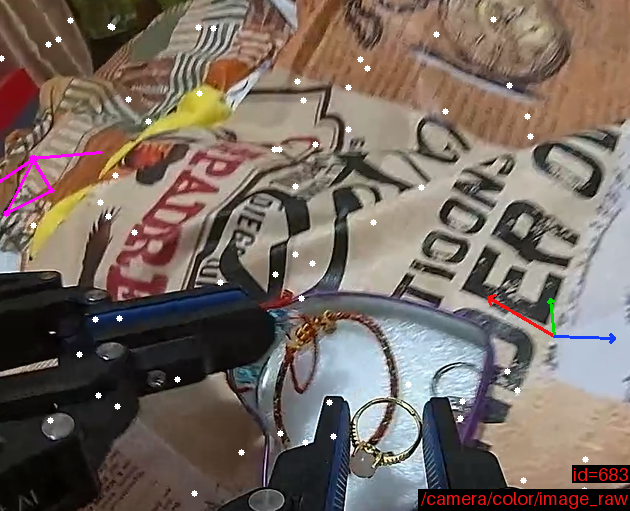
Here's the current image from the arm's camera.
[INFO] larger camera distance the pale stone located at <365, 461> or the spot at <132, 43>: spot at <132, 43>
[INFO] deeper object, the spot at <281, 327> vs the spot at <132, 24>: spot at <132, 24>
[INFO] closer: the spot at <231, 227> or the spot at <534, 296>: spot at <534, 296>
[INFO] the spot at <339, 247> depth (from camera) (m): 0.220
